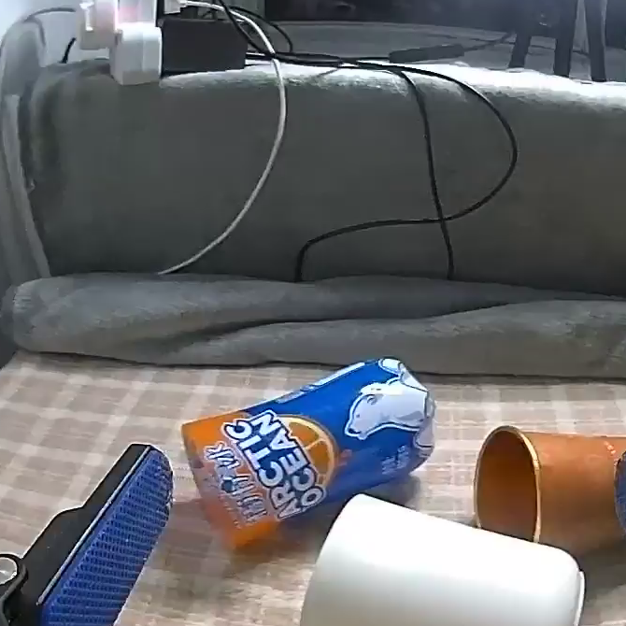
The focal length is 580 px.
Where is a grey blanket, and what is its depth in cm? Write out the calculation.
Location: (183, 319)
Endpoints: (436, 373), (439, 281)
Apparent span = √((439 − 436)² + (373 − 281)²) = 92 px
Real span ≈ 6.5 cm
Distance = focal length × real span ÷ apparent span = 580 × 6.5 ÷ 92 = 41.0 cm
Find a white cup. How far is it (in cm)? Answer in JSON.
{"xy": [448, 609], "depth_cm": 17.2}
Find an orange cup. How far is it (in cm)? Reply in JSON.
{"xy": [542, 487], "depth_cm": 22.8}
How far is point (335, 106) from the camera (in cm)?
36.8
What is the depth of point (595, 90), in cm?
37.6
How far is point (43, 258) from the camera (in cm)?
42.2
